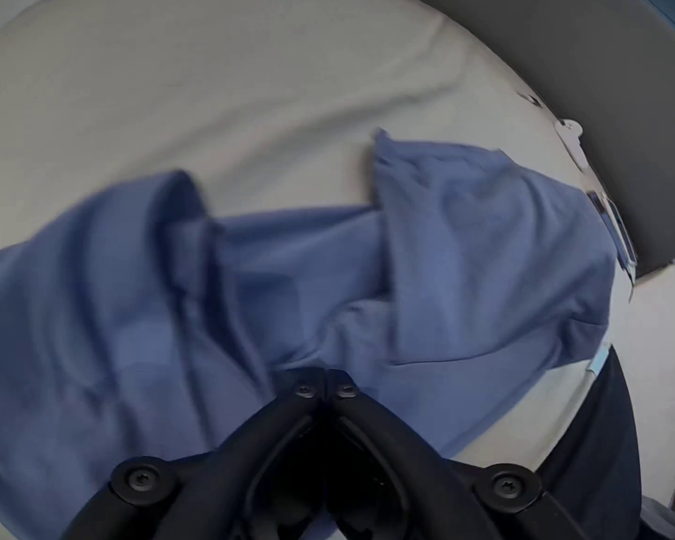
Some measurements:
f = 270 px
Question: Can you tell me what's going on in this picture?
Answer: A black two-fingered gripper is positioned over a rumpled blue piece of cloth lying on a beige fabric-covered surface.

Question: Along the viewing direction, how far away is the beige bed sheet at (198,78) (millimeters)?
Answer: I'd say 163 mm.

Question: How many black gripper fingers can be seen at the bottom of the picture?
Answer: Two fingers

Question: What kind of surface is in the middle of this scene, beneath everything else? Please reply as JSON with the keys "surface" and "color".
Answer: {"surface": "fabric-covered surface", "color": "beige"}

Question: Along the viewing direction, how far away is the spot at pixel (318,118) (millimeters)?
Answer: Close to 179 mm.

